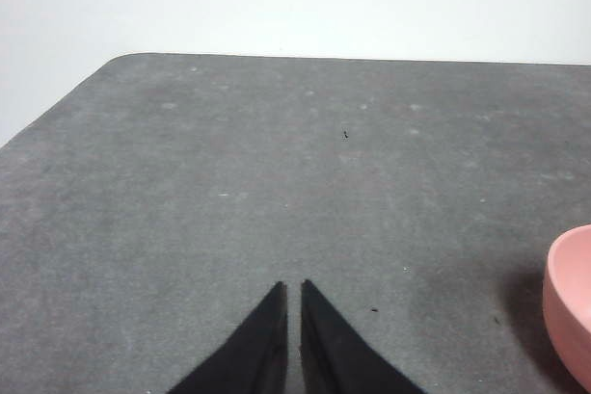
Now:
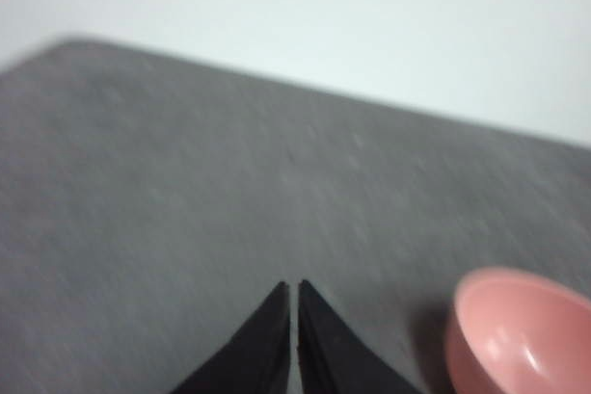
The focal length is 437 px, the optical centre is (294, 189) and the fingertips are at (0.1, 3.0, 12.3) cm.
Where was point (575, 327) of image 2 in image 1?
out of view
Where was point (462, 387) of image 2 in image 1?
[563, 350]
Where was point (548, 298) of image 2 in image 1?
out of view
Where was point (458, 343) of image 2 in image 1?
[555, 306]
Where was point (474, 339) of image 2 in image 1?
[574, 300]
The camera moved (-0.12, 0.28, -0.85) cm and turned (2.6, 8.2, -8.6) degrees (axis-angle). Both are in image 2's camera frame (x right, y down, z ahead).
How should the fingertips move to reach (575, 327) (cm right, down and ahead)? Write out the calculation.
Match in image 1: out of view, so can't triangulate
Depth ≈ 28.3 cm
Right of the camera = (x − centre x) × depth / focal length = (575 − 294) × 28.3 / 437 = 18.2 cm
Down from the camera = (y − centre y) × depth / focal length = (327 − 189) × 28.3 / 437 = 8.9 cm
Offset = (right, down, depth) − fingertips = (18.2, 8.9, 28.3) − (0.1, 3.0, 12.3) = (18.1, 5.9, 16.0) cm
Between the fingers? no
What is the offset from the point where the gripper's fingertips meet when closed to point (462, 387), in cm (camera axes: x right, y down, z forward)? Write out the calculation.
Match in image 1: (563, 350)
Lens distortion: small
Without the rotation = (563, 350) rotated by (-2.6, -8.2, 8.6) degrees = (461, 393)
Parallax in y = 393 − 387 = 6 px, too small to triangulate
Depth ≈ 23.4 cm
Right of the camera = (x − centre x) × depth / focal length = (462 − 294) × 23.4 / 437 = 9.0 cm
Down from the camera = (y − centre y) × depth / focal length = (387 − 189) × 23.4 / 437 = 10.6 cm
Offset = (right, down, depth) − fingertips = (9.0, 10.6, 23.4) − (0.1, 3.0, 12.3) = (8.9, 7.6, 11.1) cm
Between the fingers? no
